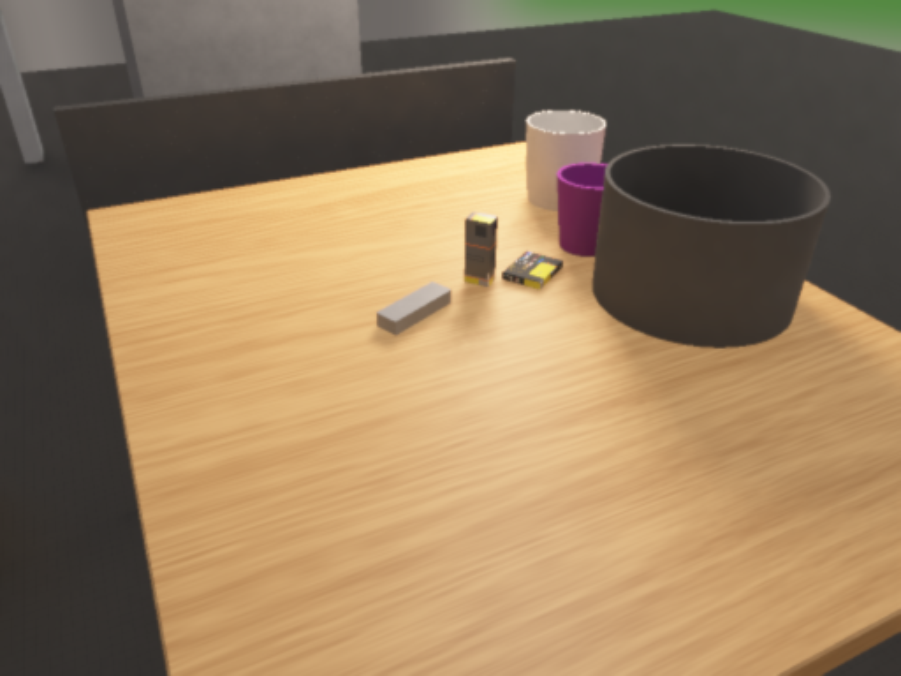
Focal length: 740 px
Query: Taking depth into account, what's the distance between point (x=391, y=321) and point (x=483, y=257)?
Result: Around 13.9 cm.
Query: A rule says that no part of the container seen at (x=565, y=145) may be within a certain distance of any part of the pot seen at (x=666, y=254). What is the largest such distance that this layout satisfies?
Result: Around 13.4 cm.
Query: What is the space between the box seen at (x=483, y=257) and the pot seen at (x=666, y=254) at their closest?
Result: Around 10.8 cm.
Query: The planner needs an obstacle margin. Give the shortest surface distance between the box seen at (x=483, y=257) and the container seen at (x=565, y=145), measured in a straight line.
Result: Around 21.0 cm.
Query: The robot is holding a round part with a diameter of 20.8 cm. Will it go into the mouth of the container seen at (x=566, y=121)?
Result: No.
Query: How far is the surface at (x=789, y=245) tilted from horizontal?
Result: Around 90 degrees.
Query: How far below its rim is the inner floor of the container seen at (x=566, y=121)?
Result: Around 10.4 cm.
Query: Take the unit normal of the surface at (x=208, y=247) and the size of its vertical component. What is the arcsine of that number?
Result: Around 90 degrees.
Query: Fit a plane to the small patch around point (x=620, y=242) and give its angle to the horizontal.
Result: Around 90 degrees.
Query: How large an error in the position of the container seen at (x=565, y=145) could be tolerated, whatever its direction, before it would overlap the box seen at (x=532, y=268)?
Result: Around 14.9 cm.
